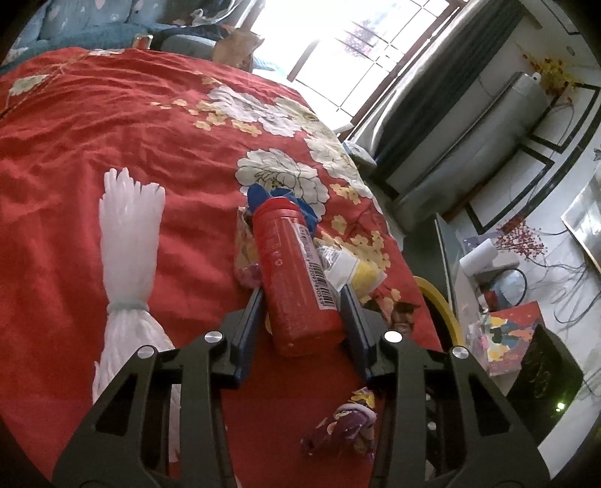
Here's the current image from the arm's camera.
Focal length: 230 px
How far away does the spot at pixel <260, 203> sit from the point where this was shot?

Approx. 153 mm

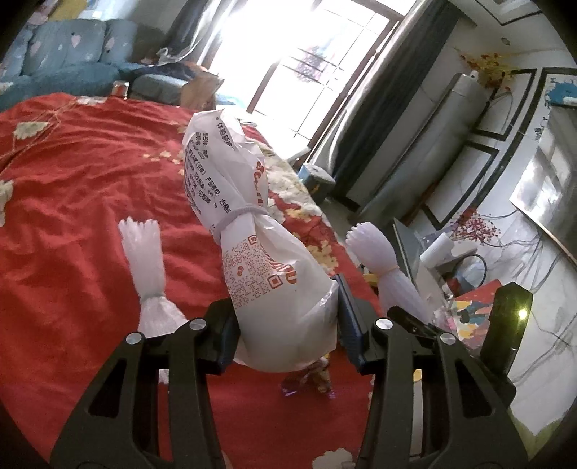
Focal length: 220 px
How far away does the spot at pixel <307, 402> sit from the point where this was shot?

Approx. 151 mm

